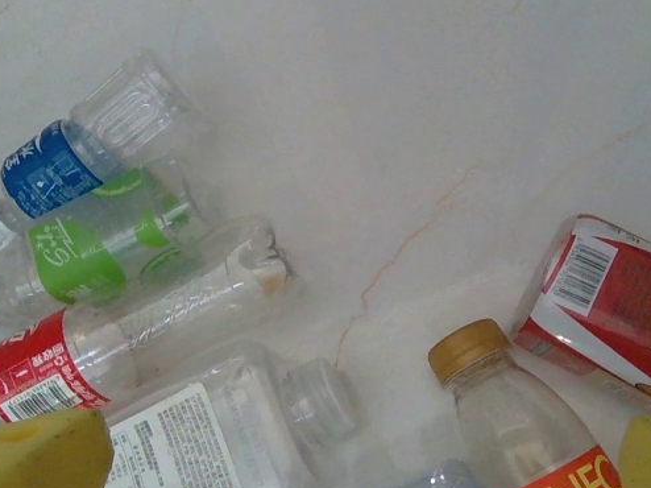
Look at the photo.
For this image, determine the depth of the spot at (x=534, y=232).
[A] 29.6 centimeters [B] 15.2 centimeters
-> [A] 29.6 centimeters
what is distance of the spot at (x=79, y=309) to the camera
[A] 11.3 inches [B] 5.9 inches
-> [A] 11.3 inches
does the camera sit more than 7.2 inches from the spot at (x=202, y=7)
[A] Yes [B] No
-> [A] Yes
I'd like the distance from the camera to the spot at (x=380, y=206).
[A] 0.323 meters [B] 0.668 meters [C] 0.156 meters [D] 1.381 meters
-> [A] 0.323 meters
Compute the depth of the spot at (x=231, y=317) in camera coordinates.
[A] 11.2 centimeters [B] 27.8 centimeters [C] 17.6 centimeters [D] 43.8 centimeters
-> [B] 27.8 centimeters
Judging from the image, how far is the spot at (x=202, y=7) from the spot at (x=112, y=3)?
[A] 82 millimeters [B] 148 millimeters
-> [A] 82 millimeters
